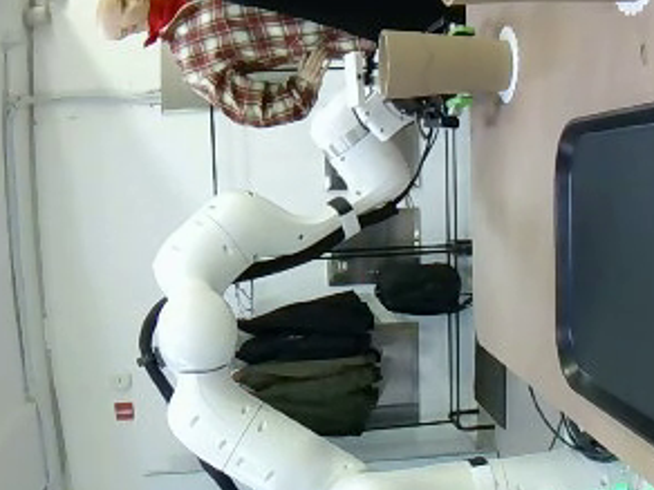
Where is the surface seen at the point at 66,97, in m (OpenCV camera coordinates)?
(-1.472, -0.862, 4.448)

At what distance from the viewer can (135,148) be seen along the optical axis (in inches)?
174.23

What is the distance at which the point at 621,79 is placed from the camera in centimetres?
68.3

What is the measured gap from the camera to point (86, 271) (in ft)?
14.62

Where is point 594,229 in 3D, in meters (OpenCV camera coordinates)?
(0.247, -0.019, 0.733)

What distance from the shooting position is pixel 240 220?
1196mm

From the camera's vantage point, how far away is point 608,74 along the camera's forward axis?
0.71 m

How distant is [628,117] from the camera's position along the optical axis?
0.64 metres

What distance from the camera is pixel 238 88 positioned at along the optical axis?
240.1 centimetres

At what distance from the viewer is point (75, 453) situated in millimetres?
4459

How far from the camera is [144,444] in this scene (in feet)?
14.52
